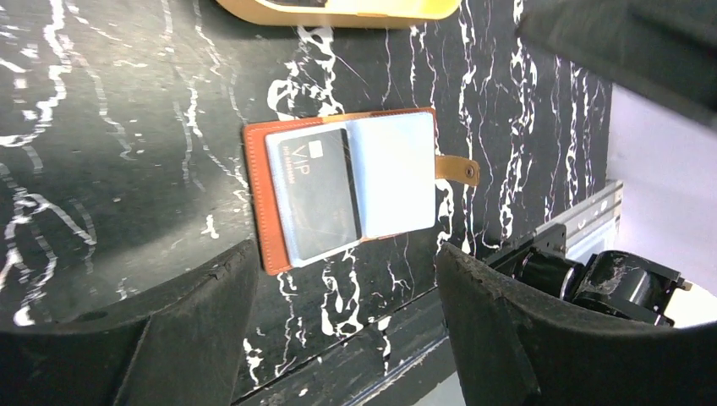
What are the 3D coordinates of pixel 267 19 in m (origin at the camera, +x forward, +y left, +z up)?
(0.212, 0.049, 0.109)

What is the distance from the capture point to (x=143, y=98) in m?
0.20

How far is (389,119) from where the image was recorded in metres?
0.28

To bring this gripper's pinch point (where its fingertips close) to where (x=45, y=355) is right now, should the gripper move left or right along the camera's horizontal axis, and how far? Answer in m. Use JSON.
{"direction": "left", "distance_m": 0.038}

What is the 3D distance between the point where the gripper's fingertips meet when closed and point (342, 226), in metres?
0.12

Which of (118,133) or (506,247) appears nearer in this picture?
(118,133)

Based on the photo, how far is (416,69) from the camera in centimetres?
31.0

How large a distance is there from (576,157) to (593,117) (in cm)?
6.9

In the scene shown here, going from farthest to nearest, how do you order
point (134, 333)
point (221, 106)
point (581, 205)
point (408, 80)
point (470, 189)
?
point (581, 205), point (470, 189), point (408, 80), point (221, 106), point (134, 333)

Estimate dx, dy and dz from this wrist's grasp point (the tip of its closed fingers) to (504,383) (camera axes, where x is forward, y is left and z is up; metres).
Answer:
(-0.065, -0.038, -0.023)

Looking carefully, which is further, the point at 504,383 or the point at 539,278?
the point at 539,278

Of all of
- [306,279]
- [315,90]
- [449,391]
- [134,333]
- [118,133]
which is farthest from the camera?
[449,391]

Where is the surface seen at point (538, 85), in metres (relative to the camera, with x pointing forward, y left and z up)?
(0.423, -0.217, 0.141)

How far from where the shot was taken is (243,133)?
233 millimetres

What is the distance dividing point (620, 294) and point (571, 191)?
209 millimetres

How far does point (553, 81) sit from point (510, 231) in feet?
0.62

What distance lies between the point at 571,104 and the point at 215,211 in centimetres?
46.9

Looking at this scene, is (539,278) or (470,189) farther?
(539,278)

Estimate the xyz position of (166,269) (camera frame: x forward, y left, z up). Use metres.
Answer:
(0.222, 0.113, -0.038)

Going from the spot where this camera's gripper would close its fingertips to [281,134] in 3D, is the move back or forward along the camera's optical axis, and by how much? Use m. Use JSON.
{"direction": "forward", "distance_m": 0.089}

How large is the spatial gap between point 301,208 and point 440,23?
0.678 ft

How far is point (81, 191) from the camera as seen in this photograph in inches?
7.52

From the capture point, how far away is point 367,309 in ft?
1.07

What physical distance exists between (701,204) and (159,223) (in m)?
0.69

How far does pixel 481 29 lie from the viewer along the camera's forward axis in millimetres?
349

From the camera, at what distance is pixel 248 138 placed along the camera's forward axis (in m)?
0.23

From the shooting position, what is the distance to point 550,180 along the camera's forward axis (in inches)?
18.80
